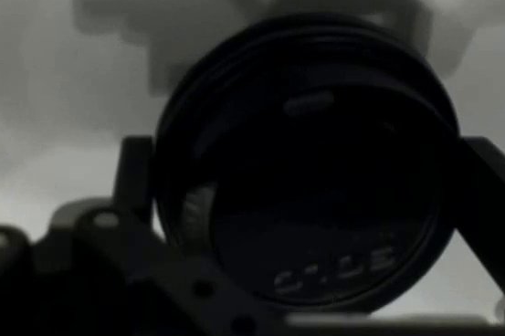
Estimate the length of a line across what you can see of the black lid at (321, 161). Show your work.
Real size ≈ 6.6 cm
Edges: (158, 155), (444, 167)
Size in the image = √((444 - 158)² + (167 - 155)²) = 286 px
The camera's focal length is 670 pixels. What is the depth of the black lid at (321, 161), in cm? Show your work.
Depth = focal length · real size / size in the image = 670 · 6.6 / 286 = 15.5 cm
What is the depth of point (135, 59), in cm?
19.1
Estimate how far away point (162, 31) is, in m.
0.188
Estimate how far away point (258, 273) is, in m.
0.156
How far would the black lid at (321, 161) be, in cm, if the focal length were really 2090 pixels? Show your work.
Depth = focal length · real size / size in the image = 2090 · 6.6 / 286 = 48.2 cm
